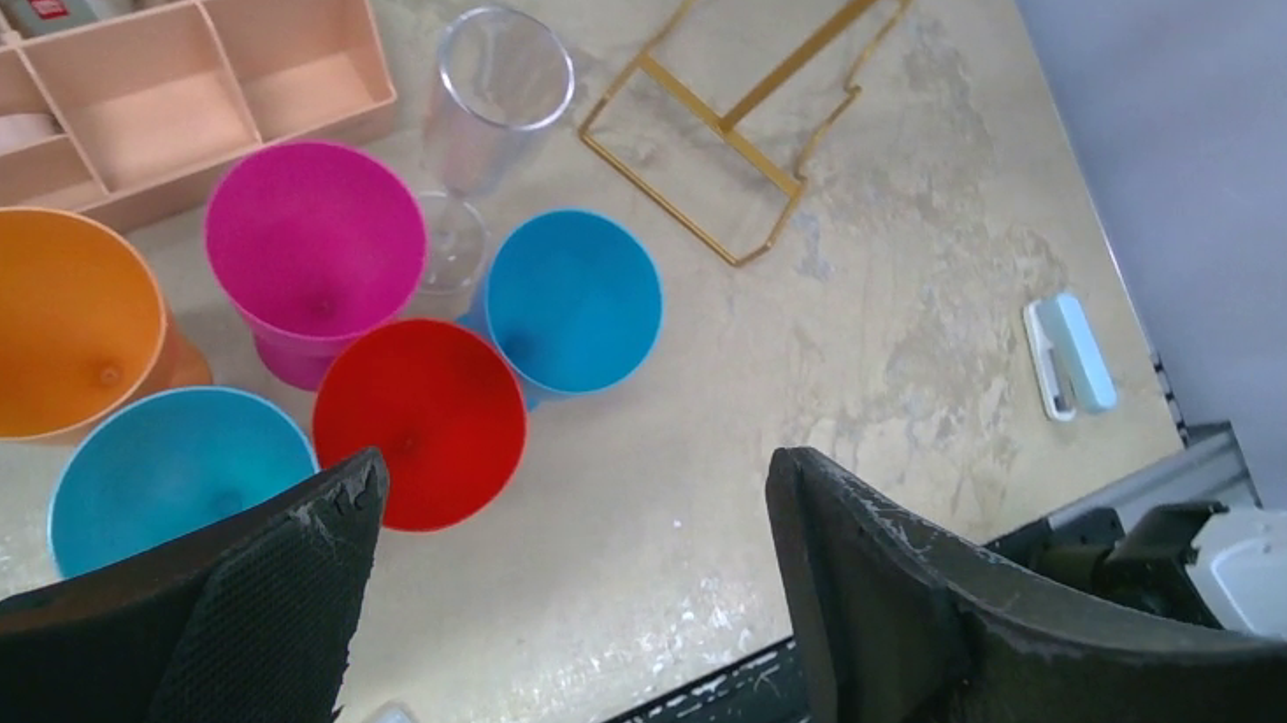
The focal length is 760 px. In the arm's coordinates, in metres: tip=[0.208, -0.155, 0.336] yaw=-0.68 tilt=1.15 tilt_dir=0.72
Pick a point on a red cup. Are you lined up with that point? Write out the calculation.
Red cup: pixel (417, 397)
Going straight down, the gripper lands at: (460, 507)
Gap right in the image: about -0.014 m
Gap up in the image: about 0.056 m
Image right, in the arm's axes = (cos(yaw), sin(yaw)) = (cos(-0.68), sin(-0.68)) = (0.778, -0.629)
Image up, in the arm's axes = (-sin(yaw), cos(yaw)) = (0.629, 0.778)
Move = gap right * image right + gap up * image up = -0.014 * (0.778, -0.629) + 0.056 * (0.629, 0.778) = (0.024, 0.052) m
Target = tip + move = (0.208, -0.155) + (0.024, 0.052) = (0.232, -0.103) m
Length of the move = sqrt(0.024^2 + 0.052^2) = 0.057 m
Lined up (within 0.02 m)? 0.057 >= 0.02, so no
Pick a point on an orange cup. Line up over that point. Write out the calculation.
Orange cup: pixel (28, 337)
Going straight down, the gripper lands at: (460, 507)
Gap right in the image: about -0.174 m
Gap up in the image: about 0.069 m
Image right, in the arm's axes = (cos(yaw), sin(yaw)) = (cos(-0.68), sin(-0.68)) = (0.778, -0.629)
Image up, in the arm's axes = (-sin(yaw), cos(yaw)) = (0.629, 0.778)
Move = gap right * image right + gap up * image up = -0.174 * (0.778, -0.629) + 0.069 * (0.629, 0.778) = (-0.092, 0.163) m
Target = tip + move = (0.208, -0.155) + (-0.092, 0.163) = (0.116, 0.008) m
Length of the move = sqrt((-0.092)^2 + 0.163^2) = 0.187 m
Lined up before moving (within 0.02 m)? 0.187 >= 0.02, so no
